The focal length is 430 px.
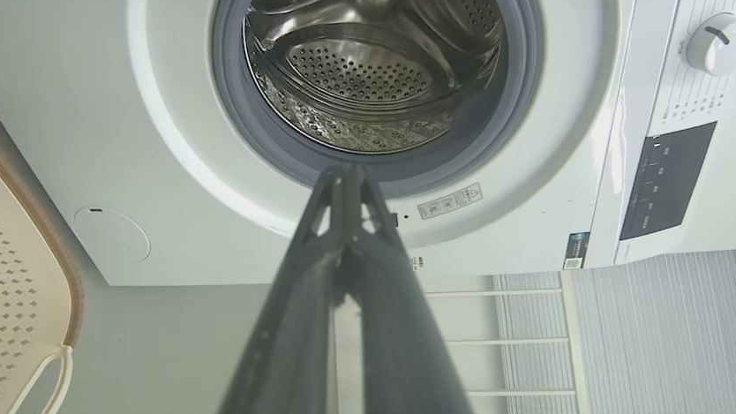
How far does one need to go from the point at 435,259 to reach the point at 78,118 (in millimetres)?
477

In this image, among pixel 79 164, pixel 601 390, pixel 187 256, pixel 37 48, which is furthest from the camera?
pixel 601 390

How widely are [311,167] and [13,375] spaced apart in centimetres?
37.3

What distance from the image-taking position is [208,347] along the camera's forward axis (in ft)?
3.417

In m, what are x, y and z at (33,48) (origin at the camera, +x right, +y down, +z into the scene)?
(-0.361, -0.168, 0.428)

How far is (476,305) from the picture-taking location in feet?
7.397

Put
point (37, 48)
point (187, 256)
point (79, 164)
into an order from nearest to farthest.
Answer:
point (37, 48) < point (79, 164) < point (187, 256)

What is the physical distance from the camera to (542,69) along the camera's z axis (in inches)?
17.12

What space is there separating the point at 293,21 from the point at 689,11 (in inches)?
24.02

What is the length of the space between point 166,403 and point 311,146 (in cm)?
65.5

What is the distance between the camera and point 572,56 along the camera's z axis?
0.422 metres

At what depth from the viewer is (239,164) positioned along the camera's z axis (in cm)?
53.3

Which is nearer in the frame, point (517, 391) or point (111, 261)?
point (111, 261)

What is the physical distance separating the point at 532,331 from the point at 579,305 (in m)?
0.271

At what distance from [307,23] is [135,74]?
0.419 m

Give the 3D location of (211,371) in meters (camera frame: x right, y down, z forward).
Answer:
(-0.372, 0.387, 1.057)

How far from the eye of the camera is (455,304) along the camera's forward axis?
89.34 inches

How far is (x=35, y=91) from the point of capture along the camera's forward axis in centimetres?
46.3

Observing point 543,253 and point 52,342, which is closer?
point 52,342

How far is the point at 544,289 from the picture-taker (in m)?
2.156

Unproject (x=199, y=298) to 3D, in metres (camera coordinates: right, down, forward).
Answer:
(-0.383, 0.206, 0.993)

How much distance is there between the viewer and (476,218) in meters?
0.564
